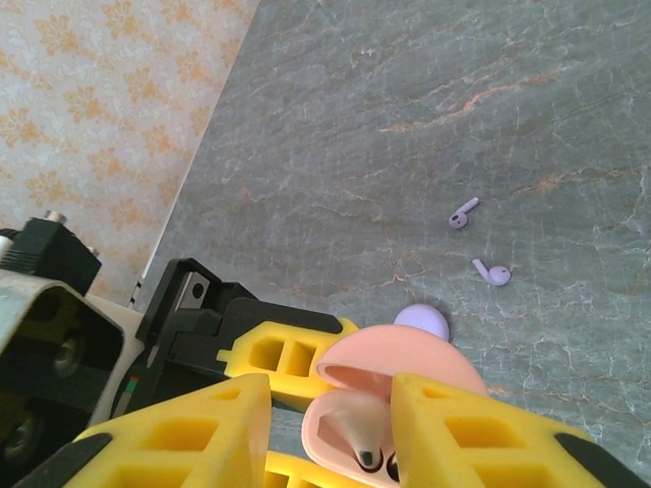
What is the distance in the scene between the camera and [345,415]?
107 mm

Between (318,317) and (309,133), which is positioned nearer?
(318,317)

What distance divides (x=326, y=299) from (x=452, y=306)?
0.453 ft

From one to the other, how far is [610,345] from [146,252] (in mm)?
722

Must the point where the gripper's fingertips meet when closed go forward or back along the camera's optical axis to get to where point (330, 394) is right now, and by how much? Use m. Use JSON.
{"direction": "forward", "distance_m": 0.019}

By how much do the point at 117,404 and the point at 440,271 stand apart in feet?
0.927

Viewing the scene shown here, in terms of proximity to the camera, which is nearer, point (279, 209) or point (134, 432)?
point (134, 432)

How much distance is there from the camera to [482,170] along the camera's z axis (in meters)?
0.357

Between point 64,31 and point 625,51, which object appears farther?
point 64,31

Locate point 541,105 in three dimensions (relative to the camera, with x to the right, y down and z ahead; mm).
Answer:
(183, -117, 340)

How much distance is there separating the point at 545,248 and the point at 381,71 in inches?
10.92

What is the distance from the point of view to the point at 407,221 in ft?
1.280

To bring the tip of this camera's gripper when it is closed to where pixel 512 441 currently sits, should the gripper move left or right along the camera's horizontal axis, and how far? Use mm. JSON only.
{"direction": "right", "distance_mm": 30}

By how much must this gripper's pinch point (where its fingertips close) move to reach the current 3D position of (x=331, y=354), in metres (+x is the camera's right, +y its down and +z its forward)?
(0.000, -0.005, 0.014)

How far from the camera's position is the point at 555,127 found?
32.8 centimetres

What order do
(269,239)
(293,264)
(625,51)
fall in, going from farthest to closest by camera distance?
(269,239) → (293,264) → (625,51)

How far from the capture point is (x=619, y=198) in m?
0.287

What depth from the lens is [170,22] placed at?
661 millimetres

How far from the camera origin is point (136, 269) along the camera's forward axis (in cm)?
74.3

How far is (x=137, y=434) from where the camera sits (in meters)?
0.064

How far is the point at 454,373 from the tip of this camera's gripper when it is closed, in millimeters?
31

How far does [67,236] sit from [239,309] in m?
0.083

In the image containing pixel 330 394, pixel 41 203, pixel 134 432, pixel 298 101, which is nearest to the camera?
pixel 134 432

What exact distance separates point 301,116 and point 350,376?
468 millimetres

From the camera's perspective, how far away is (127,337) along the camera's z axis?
141 mm

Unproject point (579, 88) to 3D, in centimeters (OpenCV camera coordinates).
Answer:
(20.6, -12.5, 32.5)

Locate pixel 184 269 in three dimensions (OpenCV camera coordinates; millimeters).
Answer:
(-58, 12, 158)
